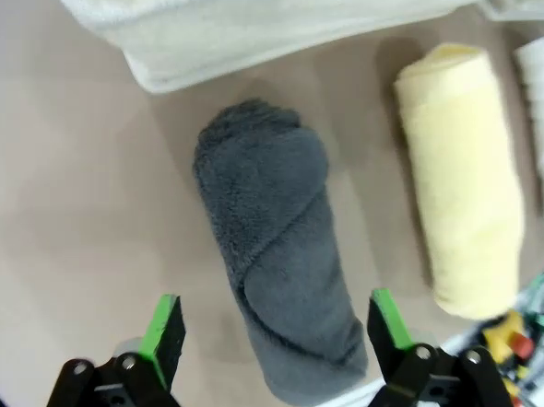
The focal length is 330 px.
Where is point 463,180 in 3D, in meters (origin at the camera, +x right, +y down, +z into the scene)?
(0.132, -0.016, 0.205)

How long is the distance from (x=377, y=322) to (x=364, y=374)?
0.378 ft

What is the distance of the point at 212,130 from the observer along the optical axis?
0.582 feet

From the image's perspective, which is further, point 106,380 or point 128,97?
point 128,97

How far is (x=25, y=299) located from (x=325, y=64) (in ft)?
1.02

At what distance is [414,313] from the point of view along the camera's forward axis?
293 mm

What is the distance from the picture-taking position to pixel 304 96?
0.23m

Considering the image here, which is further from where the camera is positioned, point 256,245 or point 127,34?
point 256,245

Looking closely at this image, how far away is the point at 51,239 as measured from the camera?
218 millimetres

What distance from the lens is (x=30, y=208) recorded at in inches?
8.28

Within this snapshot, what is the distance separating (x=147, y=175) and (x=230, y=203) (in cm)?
8.8

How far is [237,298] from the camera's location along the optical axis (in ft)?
0.64

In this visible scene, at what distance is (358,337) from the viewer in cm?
21.2

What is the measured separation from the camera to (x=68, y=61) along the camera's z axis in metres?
0.20

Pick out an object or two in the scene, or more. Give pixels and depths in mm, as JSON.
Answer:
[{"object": "dark grey towel", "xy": [271, 248], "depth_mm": 176}]

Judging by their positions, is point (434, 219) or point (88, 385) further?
point (434, 219)

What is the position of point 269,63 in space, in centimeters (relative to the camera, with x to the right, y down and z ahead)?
(-0.2, -10.0, 22.5)

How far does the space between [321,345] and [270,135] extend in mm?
131
